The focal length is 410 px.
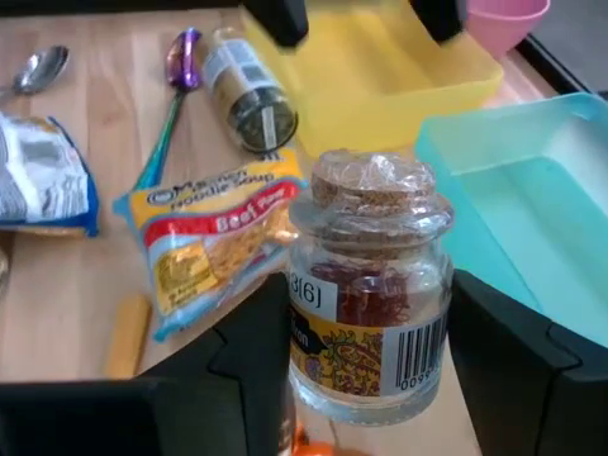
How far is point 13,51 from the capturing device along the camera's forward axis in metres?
0.426

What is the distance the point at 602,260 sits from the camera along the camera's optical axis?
1.041ft

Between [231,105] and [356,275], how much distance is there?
282mm

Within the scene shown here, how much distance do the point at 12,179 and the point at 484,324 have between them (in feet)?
0.976

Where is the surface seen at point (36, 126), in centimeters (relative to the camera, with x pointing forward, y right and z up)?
(32.5, -20.1, 7.7)

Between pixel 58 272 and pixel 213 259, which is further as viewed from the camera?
pixel 58 272

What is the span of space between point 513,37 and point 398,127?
0.195m

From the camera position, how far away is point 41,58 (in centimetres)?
40.6

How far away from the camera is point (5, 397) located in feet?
0.124

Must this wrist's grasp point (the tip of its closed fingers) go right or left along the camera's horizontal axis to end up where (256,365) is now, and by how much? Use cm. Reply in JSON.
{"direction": "left", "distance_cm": 2.7}

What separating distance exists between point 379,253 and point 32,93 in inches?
16.71

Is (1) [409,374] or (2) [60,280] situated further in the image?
(2) [60,280]

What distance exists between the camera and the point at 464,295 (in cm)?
9.0

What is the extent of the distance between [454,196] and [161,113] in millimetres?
271

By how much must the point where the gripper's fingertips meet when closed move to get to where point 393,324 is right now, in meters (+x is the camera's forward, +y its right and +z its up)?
(-0.024, -0.001, -0.002)

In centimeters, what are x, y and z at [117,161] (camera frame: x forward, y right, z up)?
(35.0, -15.2, 5.5)

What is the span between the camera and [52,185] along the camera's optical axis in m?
0.289

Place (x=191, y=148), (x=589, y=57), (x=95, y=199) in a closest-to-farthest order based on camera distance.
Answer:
(x=95, y=199), (x=191, y=148), (x=589, y=57)

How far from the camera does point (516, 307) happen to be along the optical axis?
0.083 metres

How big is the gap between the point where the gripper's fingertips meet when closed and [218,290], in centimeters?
14.8

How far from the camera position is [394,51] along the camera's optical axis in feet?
1.548

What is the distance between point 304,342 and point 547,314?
0.267 meters

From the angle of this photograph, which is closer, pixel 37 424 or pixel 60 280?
pixel 37 424

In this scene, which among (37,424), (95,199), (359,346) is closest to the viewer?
(37,424)

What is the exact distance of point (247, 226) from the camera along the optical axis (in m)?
0.259

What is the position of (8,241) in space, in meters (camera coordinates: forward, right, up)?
(0.295, -0.200, -0.009)

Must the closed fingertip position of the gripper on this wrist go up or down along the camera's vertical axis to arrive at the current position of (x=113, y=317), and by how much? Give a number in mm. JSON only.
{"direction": "down", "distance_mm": 39}
